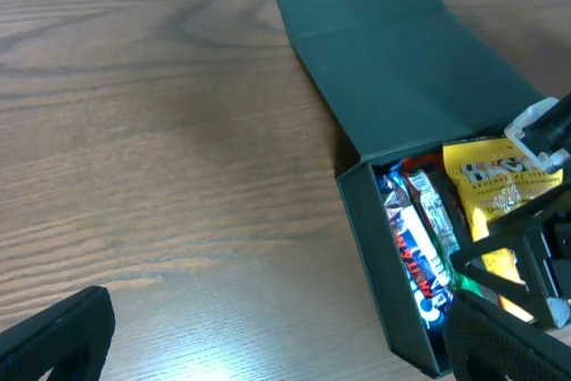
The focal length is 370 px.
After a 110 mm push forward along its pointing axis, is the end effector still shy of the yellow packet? Yes
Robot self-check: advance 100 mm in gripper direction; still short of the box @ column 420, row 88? Yes
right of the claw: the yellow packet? Yes
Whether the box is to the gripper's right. Yes
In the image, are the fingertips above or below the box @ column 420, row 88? Below
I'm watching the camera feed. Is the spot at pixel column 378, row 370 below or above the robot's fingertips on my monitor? Below
